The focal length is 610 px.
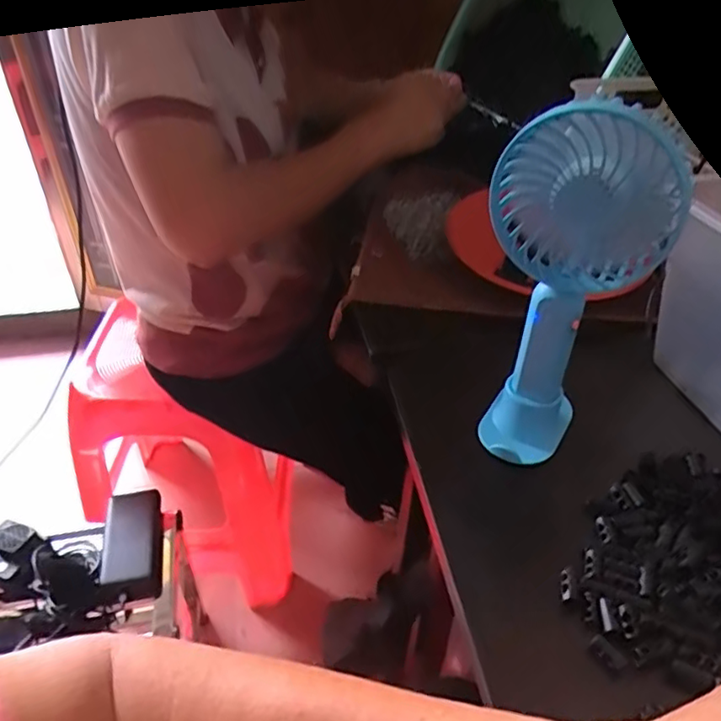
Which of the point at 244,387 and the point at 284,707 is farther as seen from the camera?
the point at 244,387

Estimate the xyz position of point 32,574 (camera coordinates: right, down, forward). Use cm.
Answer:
(-41.3, 27.0, 76.8)

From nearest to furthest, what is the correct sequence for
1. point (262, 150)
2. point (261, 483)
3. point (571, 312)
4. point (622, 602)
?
point (622, 602) → point (571, 312) → point (262, 150) → point (261, 483)

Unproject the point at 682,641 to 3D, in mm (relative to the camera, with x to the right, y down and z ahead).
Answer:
(163, 142, 308)

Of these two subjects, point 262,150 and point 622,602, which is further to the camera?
point 262,150

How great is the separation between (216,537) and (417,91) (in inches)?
29.77

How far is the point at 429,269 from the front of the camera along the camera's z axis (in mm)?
622

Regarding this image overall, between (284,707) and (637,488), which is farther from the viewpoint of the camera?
(637,488)

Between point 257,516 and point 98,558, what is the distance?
33.3cm

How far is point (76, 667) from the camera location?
270 mm

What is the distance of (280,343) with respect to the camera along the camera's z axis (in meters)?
0.815

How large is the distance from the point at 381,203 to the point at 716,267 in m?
0.371

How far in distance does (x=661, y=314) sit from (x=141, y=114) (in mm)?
483

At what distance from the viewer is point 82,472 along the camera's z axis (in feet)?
3.865

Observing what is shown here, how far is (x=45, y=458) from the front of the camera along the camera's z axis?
43.63 inches

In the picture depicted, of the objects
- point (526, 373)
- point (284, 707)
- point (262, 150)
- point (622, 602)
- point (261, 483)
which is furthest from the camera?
point (261, 483)

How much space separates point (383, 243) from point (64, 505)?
93.2cm

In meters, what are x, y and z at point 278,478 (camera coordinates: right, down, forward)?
(-0.148, 0.214, 1.101)

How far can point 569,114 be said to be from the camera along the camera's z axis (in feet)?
1.018

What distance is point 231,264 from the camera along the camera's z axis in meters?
0.753

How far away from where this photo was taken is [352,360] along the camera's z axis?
81.6 centimetres

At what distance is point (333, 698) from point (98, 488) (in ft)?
3.553

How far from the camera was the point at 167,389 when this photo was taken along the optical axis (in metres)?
0.859
